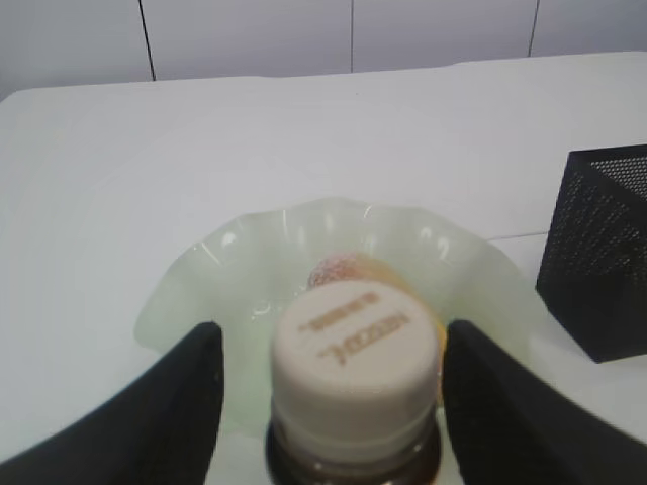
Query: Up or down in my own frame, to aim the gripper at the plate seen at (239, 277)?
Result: down
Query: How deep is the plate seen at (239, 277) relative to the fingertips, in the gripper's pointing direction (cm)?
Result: ~20.0 centimetres
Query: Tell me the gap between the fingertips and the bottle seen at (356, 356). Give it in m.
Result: ~0.034 metres
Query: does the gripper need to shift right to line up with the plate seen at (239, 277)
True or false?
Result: false
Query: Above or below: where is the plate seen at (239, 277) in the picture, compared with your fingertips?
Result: above
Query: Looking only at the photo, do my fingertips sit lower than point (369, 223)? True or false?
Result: true
